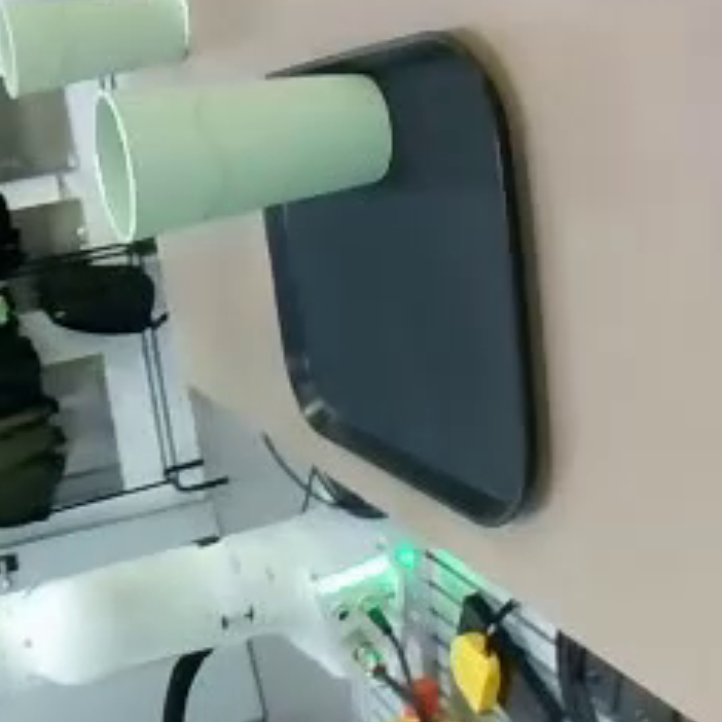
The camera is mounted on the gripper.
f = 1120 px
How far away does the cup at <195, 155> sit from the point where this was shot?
Roughly 0.57 metres from the viewpoint.
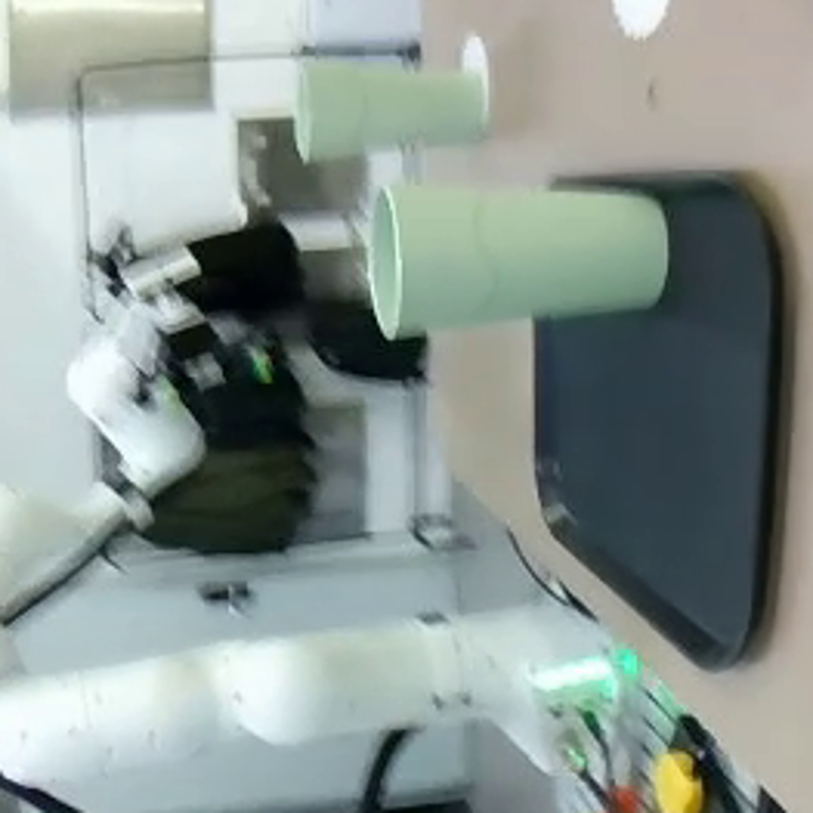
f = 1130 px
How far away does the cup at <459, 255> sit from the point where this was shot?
Roughly 0.57 metres from the viewpoint.
